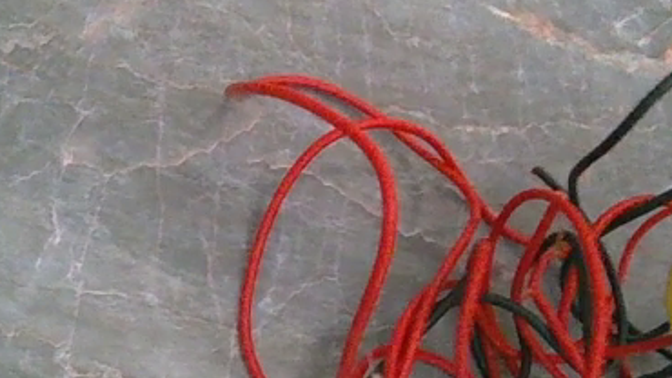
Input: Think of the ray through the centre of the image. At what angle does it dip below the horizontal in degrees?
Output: 60
